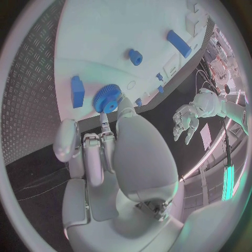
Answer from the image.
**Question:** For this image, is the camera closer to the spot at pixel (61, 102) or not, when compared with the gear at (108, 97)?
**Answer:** Yes

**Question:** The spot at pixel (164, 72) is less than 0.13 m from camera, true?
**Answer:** No

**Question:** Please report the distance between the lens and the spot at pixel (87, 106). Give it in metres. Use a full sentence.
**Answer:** From the lens, the spot at pixel (87, 106) is about 0.123 m away.

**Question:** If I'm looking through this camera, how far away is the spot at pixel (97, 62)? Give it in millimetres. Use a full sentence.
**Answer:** The estimated depth of the spot at pixel (97, 62) from the camera is 62 mm.

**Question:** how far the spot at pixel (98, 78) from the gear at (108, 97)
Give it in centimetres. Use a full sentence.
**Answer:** The direct distance between the spot at pixel (98, 78) and the gear at (108, 97) works out to 3.1 cm.

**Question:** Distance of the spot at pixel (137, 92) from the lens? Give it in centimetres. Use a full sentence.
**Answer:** The camera sees the spot at pixel (137, 92) at a depth of 20.1 cm.

